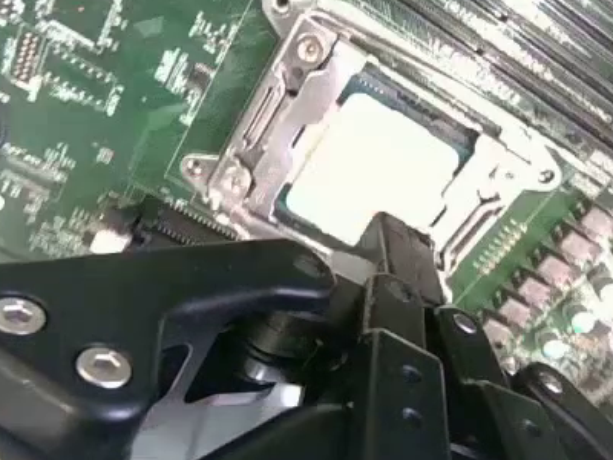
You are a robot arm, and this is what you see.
Question: Estimate how far from the lens point (104, 241) is. In cm, please. Round it. Don't use digits.
Answer: Eighteen centimetres.

Question: How long would a straight line from point (298, 140) to point (515, 5) be? In cm, please. Round it. Don't use digits.
Answer: Six centimetres.

Question: Compute the depth of point (497, 301) in camera coordinates. In cm, please. Round it. Don't use digits.
Answer: Nineteen centimetres.

Question: Estimate the distance from the camera to point (285, 434). In cm, please. Round it. Don't use digits.
Answer: Eight centimetres.

Question: What's the range from the camera to point (489, 181)? In cm, please. Round it. Don't use digits.
Answer: Seventeen centimetres.

Question: Range to point (175, 350)? In cm, please. Round it. Don't use digits.
Answer: Nine centimetres.

Question: Where along the depth axis is point (298, 140), counting from the camera? In cm, please. Round it. Don't use digits.
Answer: Seventeen centimetres.

